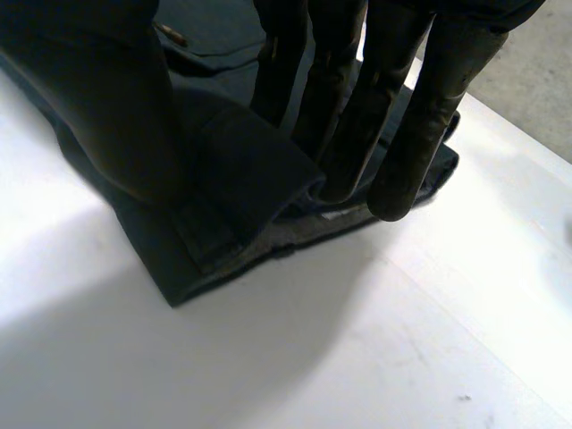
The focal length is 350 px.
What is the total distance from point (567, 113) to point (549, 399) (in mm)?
546

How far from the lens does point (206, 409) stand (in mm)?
91

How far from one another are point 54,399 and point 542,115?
0.680 metres

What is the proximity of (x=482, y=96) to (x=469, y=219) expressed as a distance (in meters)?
0.456

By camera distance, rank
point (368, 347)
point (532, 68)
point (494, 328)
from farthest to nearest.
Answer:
point (532, 68) > point (494, 328) > point (368, 347)

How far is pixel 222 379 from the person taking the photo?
0.098 m

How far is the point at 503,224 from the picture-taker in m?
0.248

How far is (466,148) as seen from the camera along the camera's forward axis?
33.7 centimetres

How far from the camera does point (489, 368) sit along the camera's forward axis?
14.3 centimetres

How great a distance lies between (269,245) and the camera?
0.439 ft

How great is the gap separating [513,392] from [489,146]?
0.314m

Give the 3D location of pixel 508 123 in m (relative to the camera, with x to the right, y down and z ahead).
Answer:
(0.362, -0.141, 0.559)

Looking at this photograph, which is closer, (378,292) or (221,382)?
(221,382)

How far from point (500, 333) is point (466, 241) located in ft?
0.198

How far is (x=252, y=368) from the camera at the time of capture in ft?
0.338

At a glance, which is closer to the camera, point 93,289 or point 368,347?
point 93,289

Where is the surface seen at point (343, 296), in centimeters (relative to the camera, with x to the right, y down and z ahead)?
(2.4, 3.3, 13.7)

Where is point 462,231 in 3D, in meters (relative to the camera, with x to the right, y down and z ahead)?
(0.111, 0.012, 0.216)

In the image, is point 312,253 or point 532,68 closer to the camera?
point 312,253

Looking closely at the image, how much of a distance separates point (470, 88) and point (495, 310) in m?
0.533

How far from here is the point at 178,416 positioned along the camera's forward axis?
88 mm

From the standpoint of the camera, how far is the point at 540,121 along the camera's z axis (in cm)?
54.9

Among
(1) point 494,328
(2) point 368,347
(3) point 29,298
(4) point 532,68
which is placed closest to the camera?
(3) point 29,298
